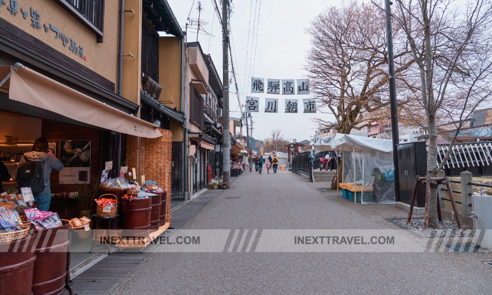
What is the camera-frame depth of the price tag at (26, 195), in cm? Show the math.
Opposite edges: (25, 187), (29, 202)
Actual size across the view ≈ 20.4 cm
Size in pixels = √((29 − 25)² + (202 − 187)²) = 16 px
Focal length ≈ 300 px
Depth = focal length × actual size / size in pixels = 300 × 20.4 / 16 = 382.5 cm
